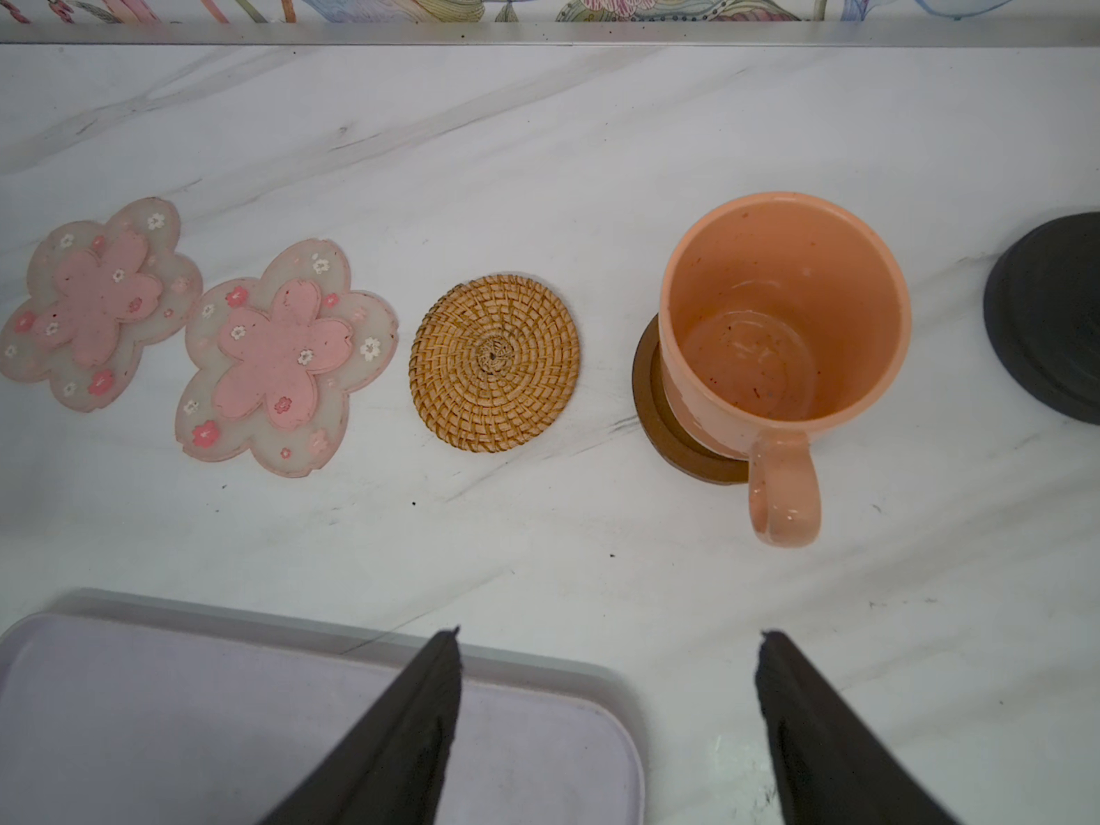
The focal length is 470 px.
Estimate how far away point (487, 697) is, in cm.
24.0
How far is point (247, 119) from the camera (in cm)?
36.7
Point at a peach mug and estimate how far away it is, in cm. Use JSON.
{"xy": [784, 289], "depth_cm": 23.0}
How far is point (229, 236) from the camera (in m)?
0.339
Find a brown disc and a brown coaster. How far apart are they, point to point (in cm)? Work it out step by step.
Brown disc: at (495, 338), depth ≈ 29.0 cm
Brown coaster: at (682, 451), depth ≈ 25.3 cm
Gap in the image plane ≈ 12.5 cm
Depth gap = 29.0 - 25.3 = 3.7 cm
Total distance = sqrt(gap in the image plane^2 + depth gap^2) = sqrt(12.5^2 + 3.7^2) = 13.0 cm
